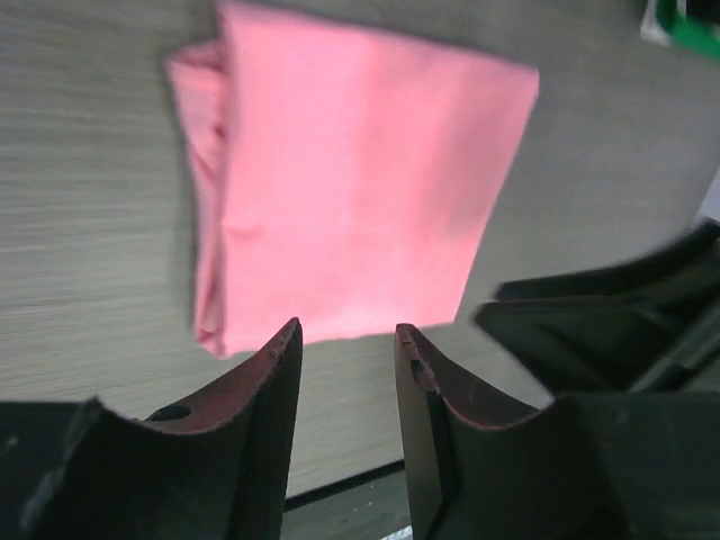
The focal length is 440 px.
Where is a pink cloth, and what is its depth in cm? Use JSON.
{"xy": [351, 149], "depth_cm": 28.6}
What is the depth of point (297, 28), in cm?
24.1
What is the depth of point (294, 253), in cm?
29.7
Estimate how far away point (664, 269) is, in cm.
22.9
